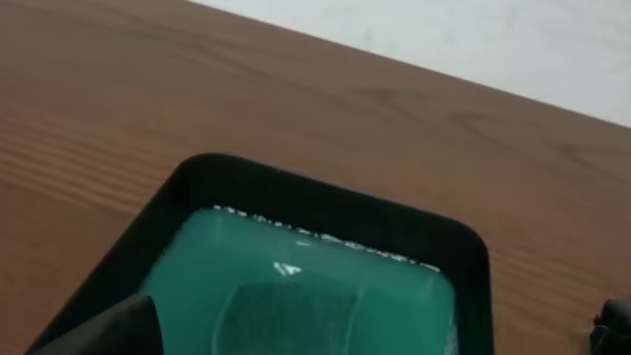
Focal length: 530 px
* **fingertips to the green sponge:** 18.3 centimetres
